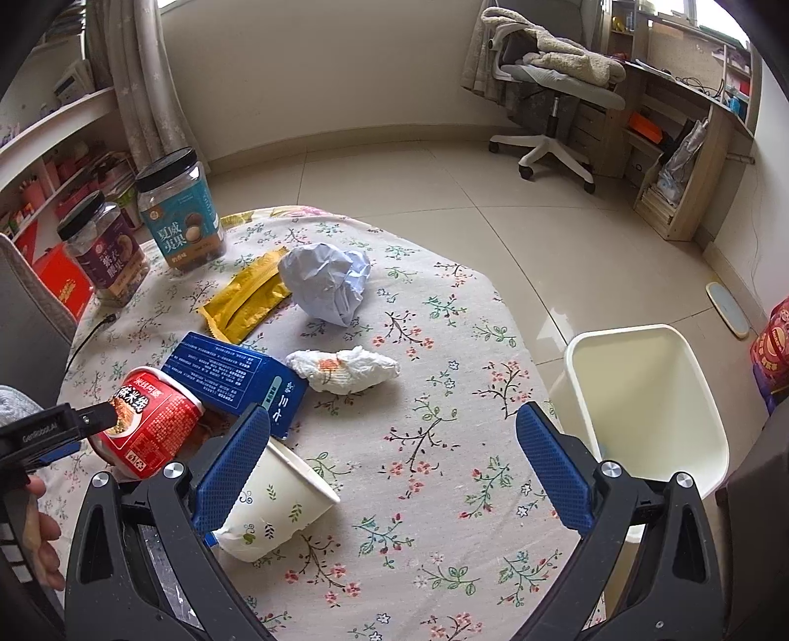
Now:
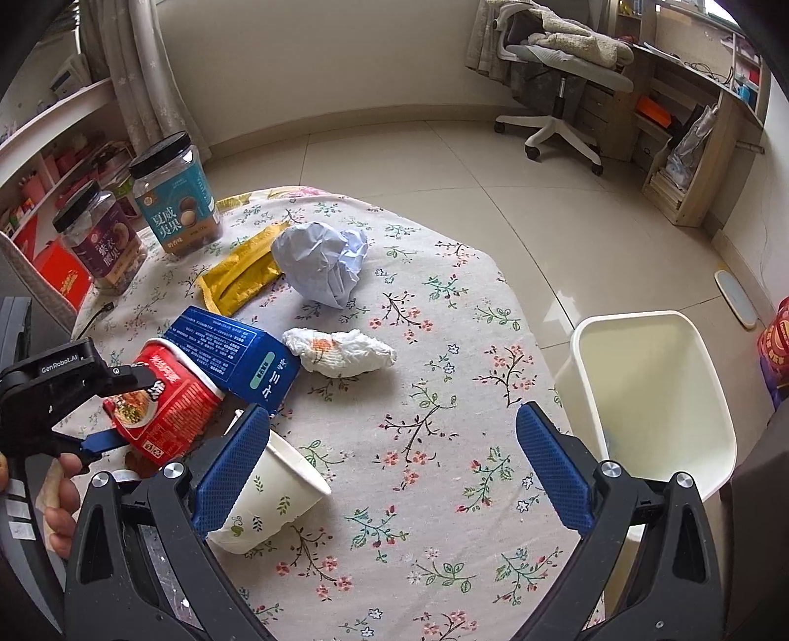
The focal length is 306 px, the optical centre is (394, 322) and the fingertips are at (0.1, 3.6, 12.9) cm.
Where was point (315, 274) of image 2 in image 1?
[322, 293]
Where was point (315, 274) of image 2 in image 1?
[322, 294]
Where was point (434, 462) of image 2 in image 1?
[437, 471]
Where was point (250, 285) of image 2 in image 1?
[257, 310]
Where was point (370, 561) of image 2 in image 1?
[378, 567]
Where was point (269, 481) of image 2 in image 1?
[282, 490]
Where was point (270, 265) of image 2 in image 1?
[275, 288]
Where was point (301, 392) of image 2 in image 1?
[308, 406]
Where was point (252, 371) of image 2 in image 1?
[261, 396]
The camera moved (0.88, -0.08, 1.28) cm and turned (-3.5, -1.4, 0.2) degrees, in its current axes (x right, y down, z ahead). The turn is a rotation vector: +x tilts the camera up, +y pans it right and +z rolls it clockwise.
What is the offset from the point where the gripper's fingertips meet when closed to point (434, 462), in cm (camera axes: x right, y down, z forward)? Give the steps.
In image 1: (437, 471)
Lens distortion: too large to triangulate
Depth by eye: about 19.5 cm
Right of the camera: about 2.8 cm
Down from the camera: about 9.7 cm
From the fingertips = (right, down, depth) - fingertips = (2.8, 9.7, 19.5) - (0.1, 3.6, 12.9) = (2.7, 6.1, 6.6) cm
If I closed now, would that point be between the fingertips? no
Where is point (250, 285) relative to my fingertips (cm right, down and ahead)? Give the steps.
In image 1: (257, 310)
Lens distortion: small
Without the rotation = (257, 310) rotated by (3.5, 1.4, -0.2) degrees = (265, 292)
Shift in x = 265 - 250 = 15 px
Pixels from centre = 265 - 394 = -129 px
Depth = (focal length * move right - pixels from centre * move ahead) / shift = (306 * 0.88 - (-129) * 1.28) / 15 = (269.28 - (-165.12)) / 15 = 434.4 / 15 = 29.0 cm
Right of the camera: about -15.0 cm
Down from the camera: about -3.8 cm
From the fingertips = (right, down, depth) - fingertips = (-15.0, -3.8, 29.0) - (0.1, 3.6, 12.9) = (-15.1, -7.4, 16.1) cm
If I closed now, would that point be between the fingertips? no
